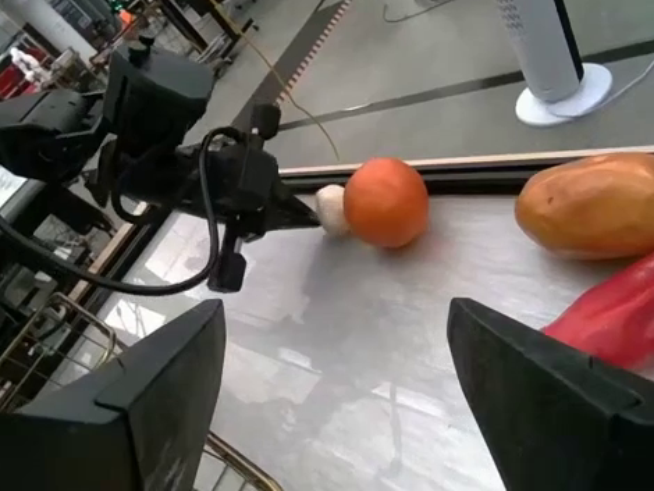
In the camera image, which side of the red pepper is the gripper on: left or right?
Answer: left
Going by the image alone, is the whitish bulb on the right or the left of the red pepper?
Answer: left
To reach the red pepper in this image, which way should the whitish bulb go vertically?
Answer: down
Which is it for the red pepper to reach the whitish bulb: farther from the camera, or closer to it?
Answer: farther
